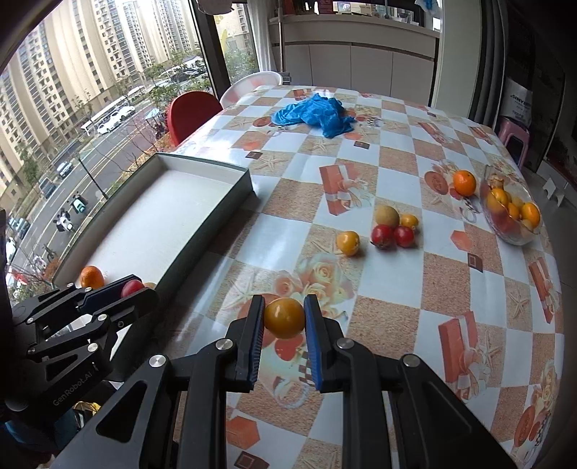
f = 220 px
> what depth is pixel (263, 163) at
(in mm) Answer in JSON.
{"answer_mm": 317}
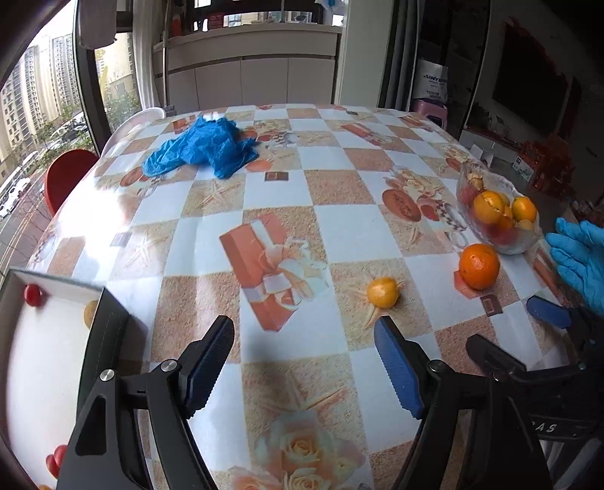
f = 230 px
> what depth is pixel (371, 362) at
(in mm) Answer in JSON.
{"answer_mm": 126}
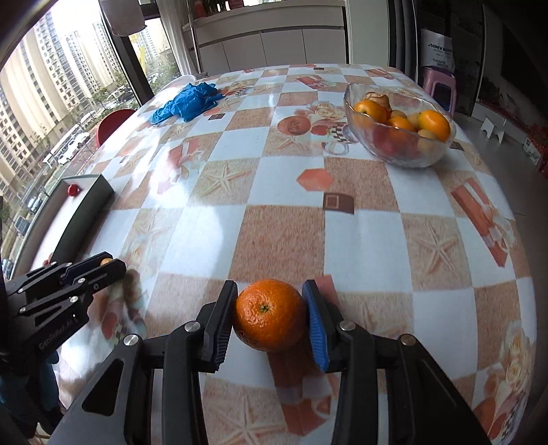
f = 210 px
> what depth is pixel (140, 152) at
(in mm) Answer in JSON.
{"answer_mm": 284}
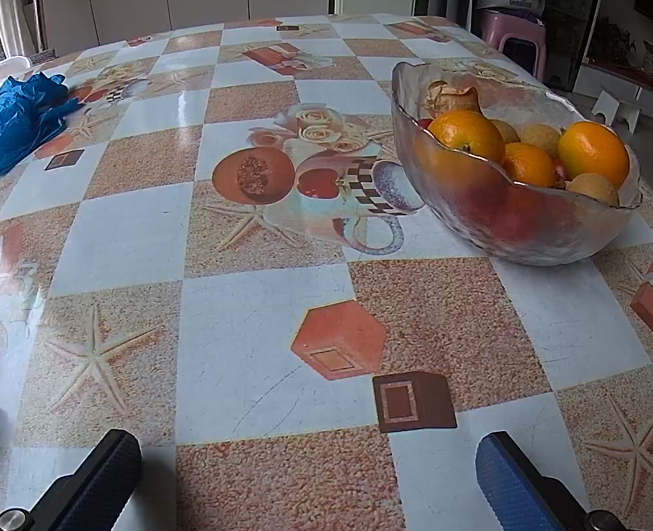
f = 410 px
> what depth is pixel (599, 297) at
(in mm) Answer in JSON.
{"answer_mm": 155}
